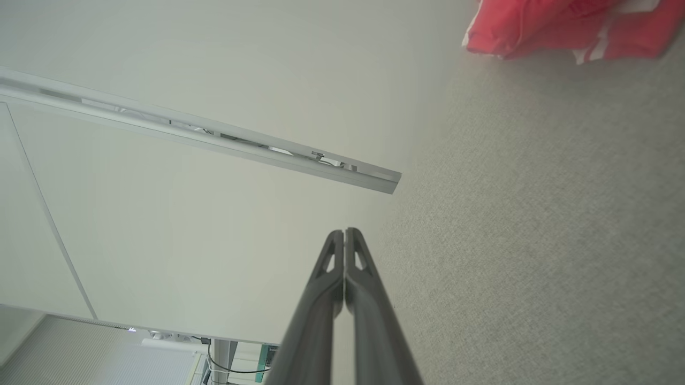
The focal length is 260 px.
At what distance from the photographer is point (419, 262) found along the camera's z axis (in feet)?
0.915

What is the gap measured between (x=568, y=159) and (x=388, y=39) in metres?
0.512

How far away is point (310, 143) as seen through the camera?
2.180ft

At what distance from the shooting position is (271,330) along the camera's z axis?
1087mm

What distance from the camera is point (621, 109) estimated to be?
12.6 centimetres

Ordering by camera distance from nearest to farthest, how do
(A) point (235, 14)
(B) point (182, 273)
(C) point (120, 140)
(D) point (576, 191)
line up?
(D) point (576, 191) < (A) point (235, 14) < (C) point (120, 140) < (B) point (182, 273)

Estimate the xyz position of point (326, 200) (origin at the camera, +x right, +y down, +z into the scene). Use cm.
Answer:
(-4.7, -3.9, 74.9)

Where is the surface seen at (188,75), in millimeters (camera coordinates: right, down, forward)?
(-336, -302, 564)

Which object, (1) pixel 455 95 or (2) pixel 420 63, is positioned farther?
(2) pixel 420 63

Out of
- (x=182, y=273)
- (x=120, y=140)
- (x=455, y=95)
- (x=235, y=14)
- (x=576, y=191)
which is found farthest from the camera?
(x=182, y=273)

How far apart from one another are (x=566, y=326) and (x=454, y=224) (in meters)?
0.118

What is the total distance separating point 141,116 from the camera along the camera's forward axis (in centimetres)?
61.1

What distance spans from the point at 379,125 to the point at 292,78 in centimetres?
22.5

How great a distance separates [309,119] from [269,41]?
0.570ft

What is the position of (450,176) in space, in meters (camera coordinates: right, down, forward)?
(0.107, -0.037, 0.262)

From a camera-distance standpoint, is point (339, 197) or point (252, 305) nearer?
point (339, 197)

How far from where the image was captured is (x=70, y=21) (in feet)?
1.615

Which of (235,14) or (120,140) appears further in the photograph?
(120,140)

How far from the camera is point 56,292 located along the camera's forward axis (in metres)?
0.920

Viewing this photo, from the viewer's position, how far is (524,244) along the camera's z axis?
0.539 feet

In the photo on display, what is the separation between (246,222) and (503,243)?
2.363 ft

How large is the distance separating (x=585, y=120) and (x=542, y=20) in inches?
2.56

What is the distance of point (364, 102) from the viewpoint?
0.611 metres
